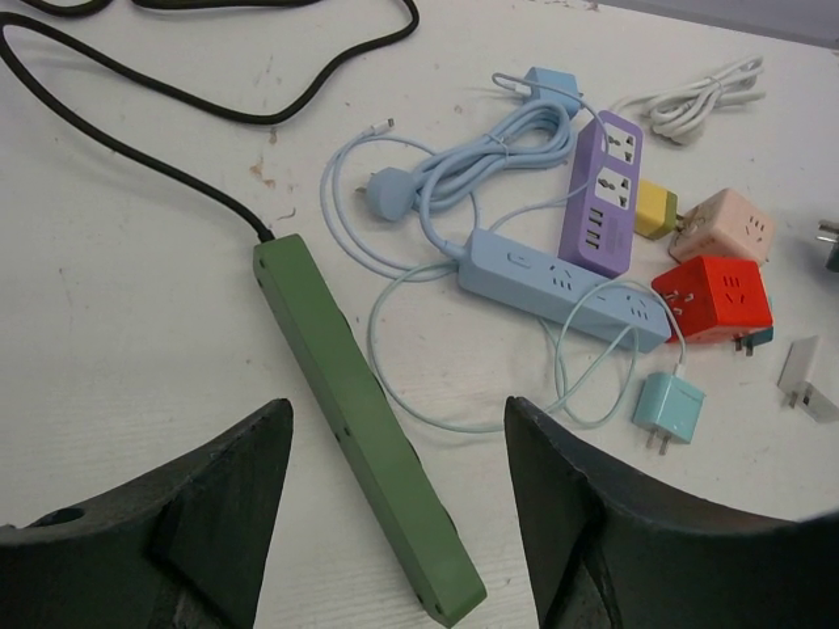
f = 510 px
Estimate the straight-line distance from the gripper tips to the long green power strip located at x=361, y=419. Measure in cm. Roughly 15.1 centimeters
